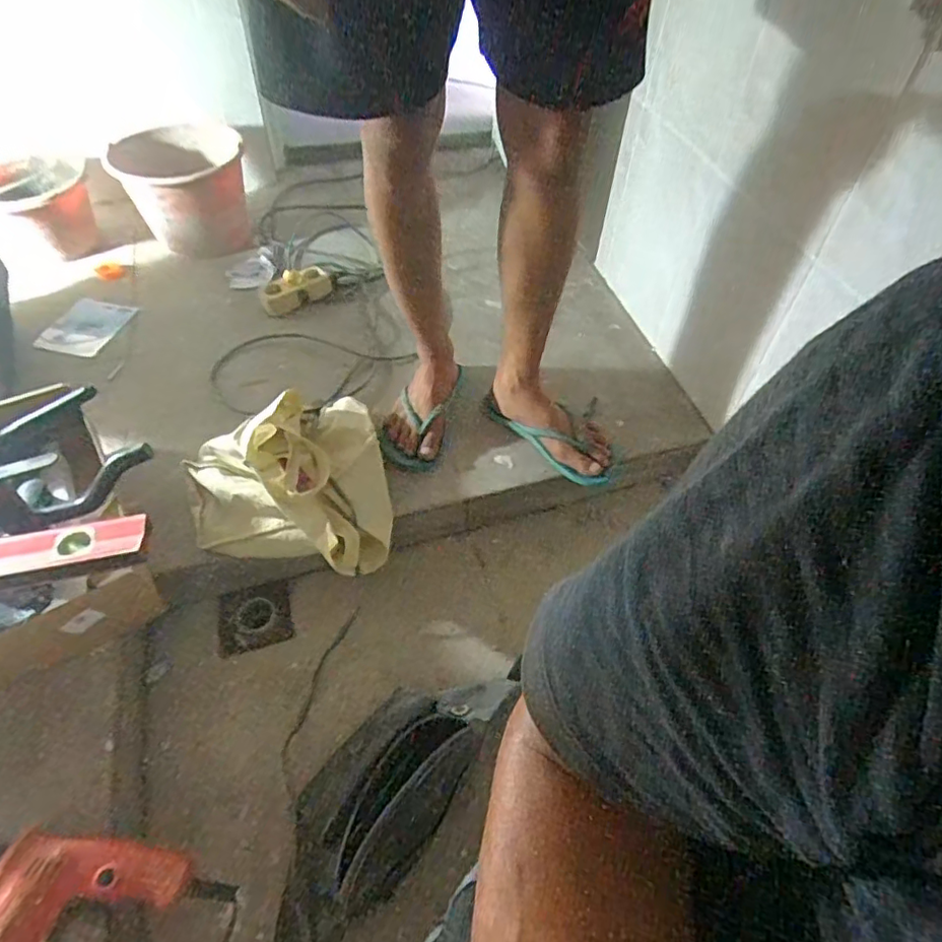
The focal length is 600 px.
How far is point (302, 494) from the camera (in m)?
0.834
